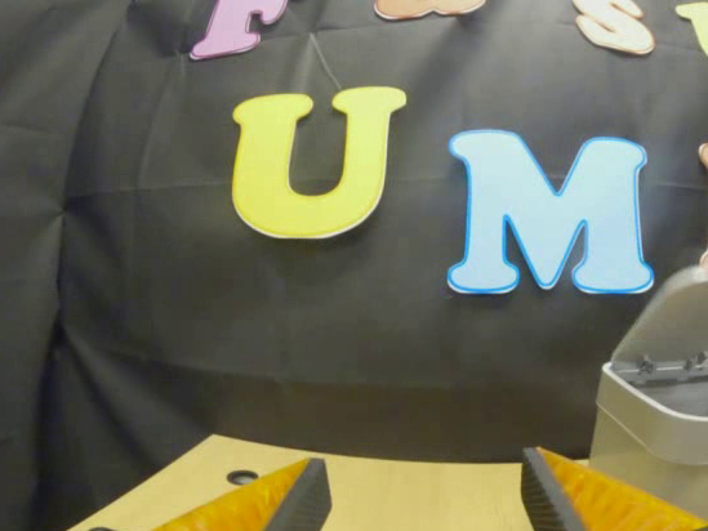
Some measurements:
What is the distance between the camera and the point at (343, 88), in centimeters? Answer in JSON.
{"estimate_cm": 76.9}

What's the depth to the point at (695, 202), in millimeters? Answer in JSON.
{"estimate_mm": 612}

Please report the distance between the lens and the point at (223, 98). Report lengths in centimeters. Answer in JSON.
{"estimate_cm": 82.1}

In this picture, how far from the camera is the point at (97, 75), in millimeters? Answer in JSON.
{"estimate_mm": 914}

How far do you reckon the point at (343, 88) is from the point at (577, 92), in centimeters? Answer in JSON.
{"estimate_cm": 47.3}

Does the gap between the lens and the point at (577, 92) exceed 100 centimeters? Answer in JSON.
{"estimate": false}

